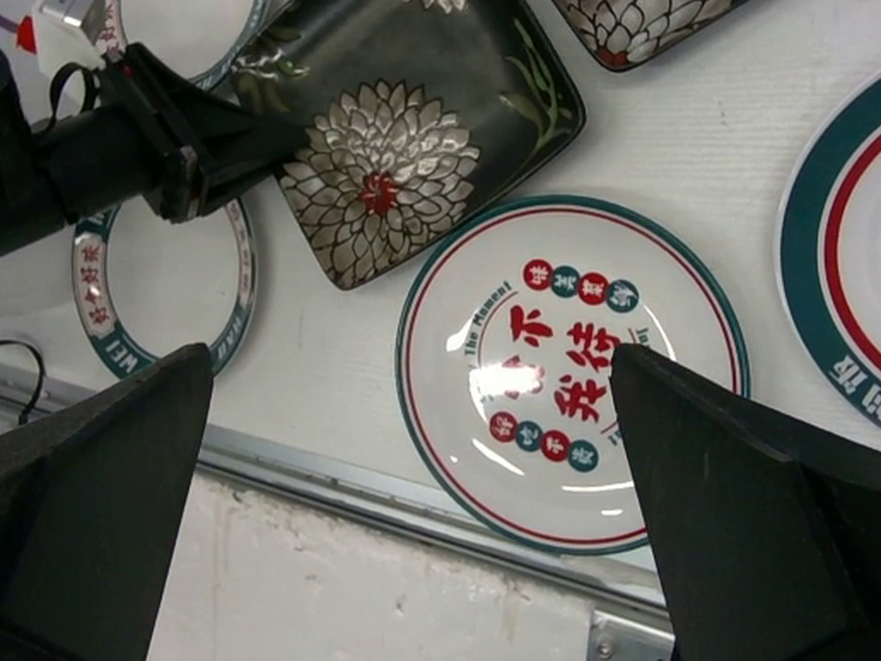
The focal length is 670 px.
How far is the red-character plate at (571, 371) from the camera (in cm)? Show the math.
Physical size ≈ 19.7 cm
Edge pixels: (464, 508), (653, 222)
Size in pixels = √((653 − 464)² + (508 − 222)²) = 343 px
Distance from the camera = focal length × physical size ÷ size in pixels = 670 × 19.7 ÷ 343 = 38.5 cm
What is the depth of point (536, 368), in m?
0.392
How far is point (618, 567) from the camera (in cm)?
37.2
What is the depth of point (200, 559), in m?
0.515
